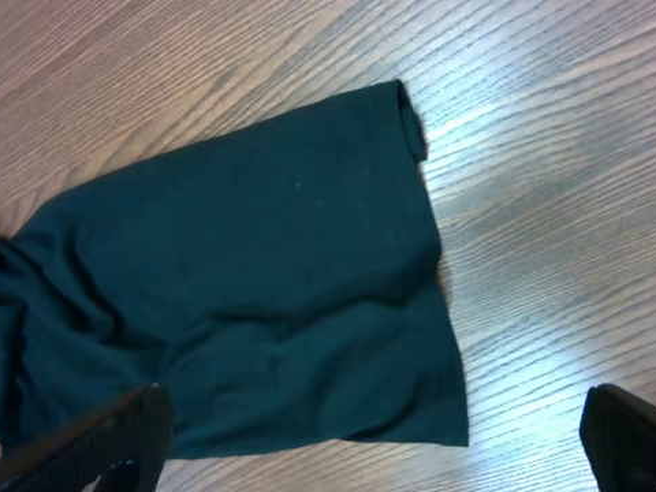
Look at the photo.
To be level with the smeared black cloth garment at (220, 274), the gripper must still advance 28.1 cm.
Seen from the wrist camera, the smeared black cloth garment is offset from the fingertips by 14.3 cm to the left.
